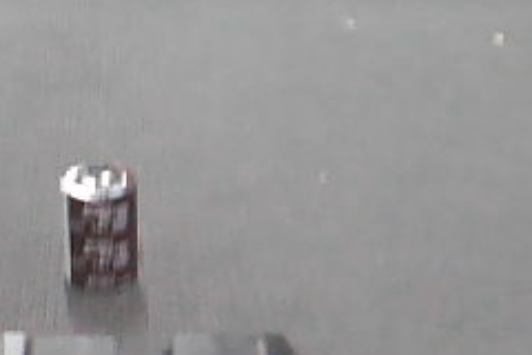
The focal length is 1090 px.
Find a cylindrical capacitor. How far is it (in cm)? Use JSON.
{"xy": [103, 207], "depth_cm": 42.7}
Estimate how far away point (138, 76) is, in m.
0.657
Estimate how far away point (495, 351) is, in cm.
40.4
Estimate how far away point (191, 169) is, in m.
0.540
